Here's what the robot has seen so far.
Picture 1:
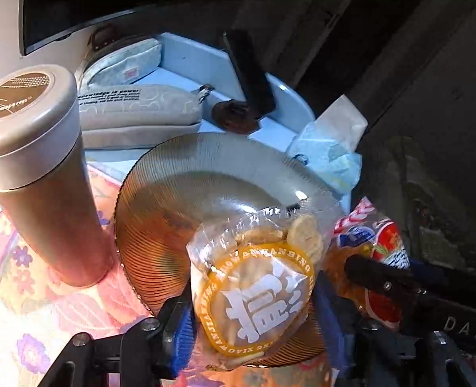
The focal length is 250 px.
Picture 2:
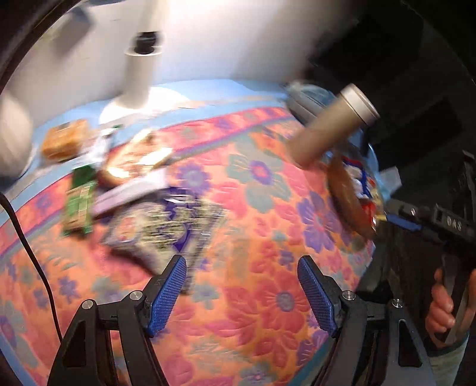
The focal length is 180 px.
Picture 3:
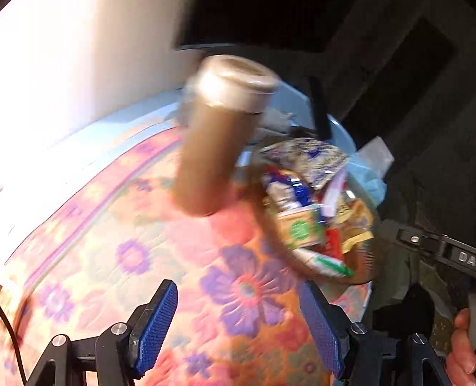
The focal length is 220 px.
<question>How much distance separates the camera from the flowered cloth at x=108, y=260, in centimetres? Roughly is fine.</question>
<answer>22 cm</answer>
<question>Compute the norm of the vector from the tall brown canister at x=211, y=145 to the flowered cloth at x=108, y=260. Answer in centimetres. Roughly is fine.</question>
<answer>18 cm</answer>
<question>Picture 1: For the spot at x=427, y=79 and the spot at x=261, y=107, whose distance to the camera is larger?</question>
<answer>the spot at x=427, y=79</answer>
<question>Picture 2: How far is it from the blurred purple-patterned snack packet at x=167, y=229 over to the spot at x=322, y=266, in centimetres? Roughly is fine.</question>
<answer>27 cm</answer>
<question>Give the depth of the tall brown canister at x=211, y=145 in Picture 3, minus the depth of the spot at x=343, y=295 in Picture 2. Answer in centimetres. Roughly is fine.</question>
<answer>14 cm</answer>
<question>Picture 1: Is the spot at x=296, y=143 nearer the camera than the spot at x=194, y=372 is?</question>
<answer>no</answer>
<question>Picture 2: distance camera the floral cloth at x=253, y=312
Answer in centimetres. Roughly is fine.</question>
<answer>22 cm</answer>
